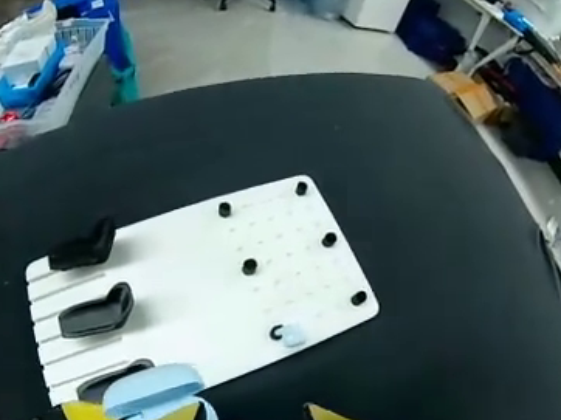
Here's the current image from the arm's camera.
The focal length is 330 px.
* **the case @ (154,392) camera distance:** 0.11 metres.
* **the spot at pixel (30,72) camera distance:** 0.49 metres.
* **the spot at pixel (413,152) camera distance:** 0.42 metres.
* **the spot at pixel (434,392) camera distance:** 0.26 metres.
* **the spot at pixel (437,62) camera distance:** 2.38 metres.
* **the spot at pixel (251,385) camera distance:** 0.23 metres.
